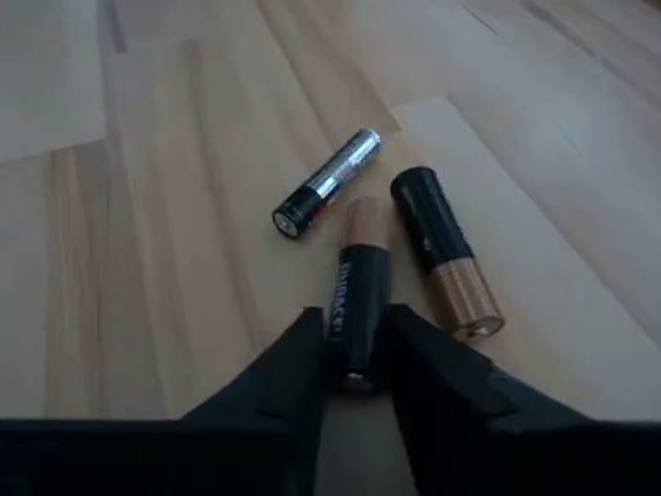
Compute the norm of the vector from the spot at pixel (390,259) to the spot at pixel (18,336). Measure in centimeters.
8.3 centimeters or so.
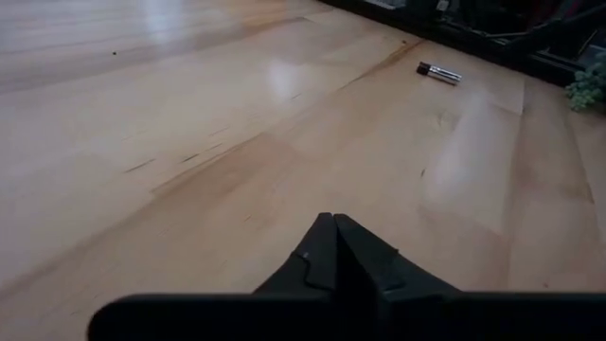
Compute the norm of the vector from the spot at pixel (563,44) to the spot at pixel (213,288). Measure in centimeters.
49.5 centimeters or so.
